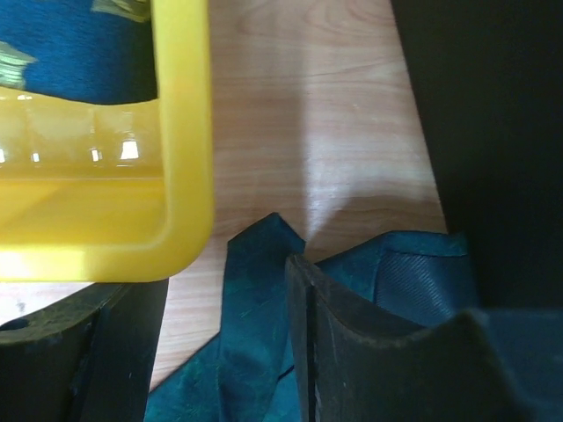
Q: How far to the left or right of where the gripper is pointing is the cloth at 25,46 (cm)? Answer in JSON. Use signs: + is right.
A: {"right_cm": -6.6}
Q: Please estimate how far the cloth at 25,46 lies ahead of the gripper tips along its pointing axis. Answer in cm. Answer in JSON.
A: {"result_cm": 3.9}
